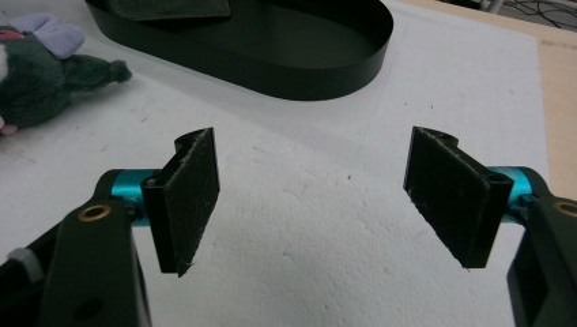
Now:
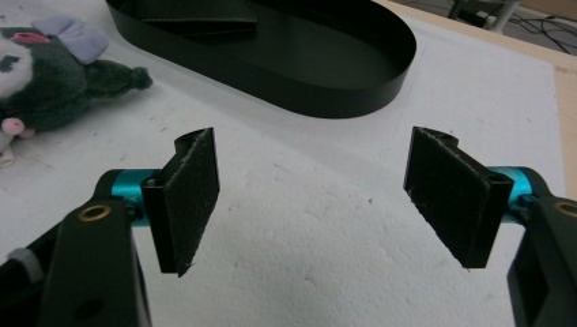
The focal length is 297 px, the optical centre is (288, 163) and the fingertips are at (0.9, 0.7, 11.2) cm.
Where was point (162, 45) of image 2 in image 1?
[140, 38]
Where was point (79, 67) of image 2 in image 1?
[56, 62]
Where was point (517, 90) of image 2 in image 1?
[500, 64]
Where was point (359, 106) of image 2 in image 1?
[339, 88]
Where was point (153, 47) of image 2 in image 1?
[131, 41]
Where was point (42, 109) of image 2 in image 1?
[20, 104]
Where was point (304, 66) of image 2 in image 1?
[283, 50]
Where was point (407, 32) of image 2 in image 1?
[384, 11]
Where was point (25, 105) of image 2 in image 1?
[3, 100]
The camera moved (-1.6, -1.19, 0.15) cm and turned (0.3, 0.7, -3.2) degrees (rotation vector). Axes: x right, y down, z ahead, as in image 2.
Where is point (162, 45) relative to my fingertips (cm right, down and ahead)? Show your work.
Same point in image 1: (140, 38)
Lens distortion: small
Without the rotation = (140, 38) rotated by (-0.3, -0.7, 3.2) degrees = (143, 31)
Parallax in x = 143 - 162 = -19 px
Pixels from centre = 143 - 288 = -145 px
Depth = (focal length · move right - pixels from centre · move ahead) / parallax = (297 · (-1.6) - (-145) · 0.15) / (-19) = (-475.2 - (-21.75)) / (-19) = -453.45 / (-19) = 23.9 cm
Right of the camera = (x - centre x) · depth / focal length = (162 - 288) · 23.9 / 297 = -10.1 cm
Down from the camera = (y - centre y) · depth / focal length = (45 - 163) · 23.9 / 297 = -9.5 cm
Offset = (right, down, depth) - fingertips = (-10.1, -9.5, 23.9) - (0.9, 0.7, 11.2) = (-11.0, -10.2, 12.7) cm
Between the fingers? no
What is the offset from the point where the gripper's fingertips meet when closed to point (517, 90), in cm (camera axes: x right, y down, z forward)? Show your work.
Same point in image 1: (500, 64)
Lens distortion: small
Without the rotation = (500, 64) rotated by (-0.3, -0.7, 3.2) degrees = (499, 78)
Parallax in x = 499 - 517 = -18 px
Pixels from centre = 499 - 288 = 211 px
Depth = (focal length · move right - pixels from centre · move ahead) / parallax = (297 · (-1.6) - 211 · 0.15) / (-18) = (-475.2 - 31.65) / (-18) = -506.85 / (-18) = 28.2 cm
Right of the camera ≈ 22.1 cm
Down from the camera ≈ -7.0 cm
Offset = (right, down, depth) - fingertips = (22.1, -7.0, 28.2) - (0.9, 0.7, 11.2) = (21.2, -7.7, 17.0) cm
Between the fingers? no
